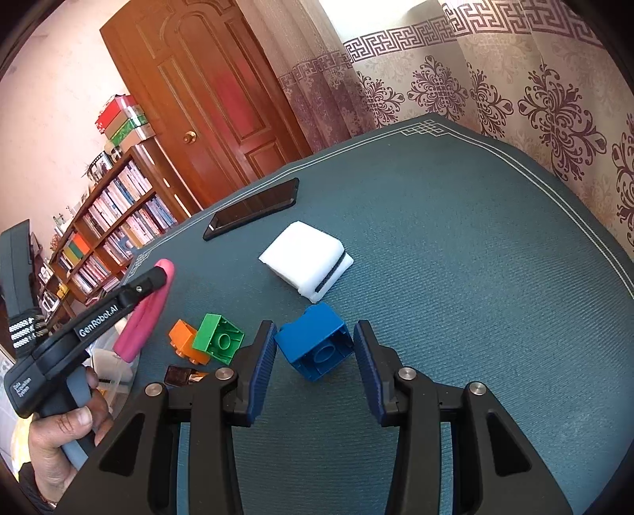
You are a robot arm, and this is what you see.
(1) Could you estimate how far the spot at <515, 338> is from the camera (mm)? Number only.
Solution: 98
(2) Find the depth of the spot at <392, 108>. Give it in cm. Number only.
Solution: 38.1
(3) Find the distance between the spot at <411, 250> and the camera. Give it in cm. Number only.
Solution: 17.7
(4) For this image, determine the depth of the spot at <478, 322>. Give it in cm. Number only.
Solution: 11.6
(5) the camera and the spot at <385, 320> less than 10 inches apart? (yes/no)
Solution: Yes.
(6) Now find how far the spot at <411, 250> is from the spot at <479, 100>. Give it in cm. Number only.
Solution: 25.1
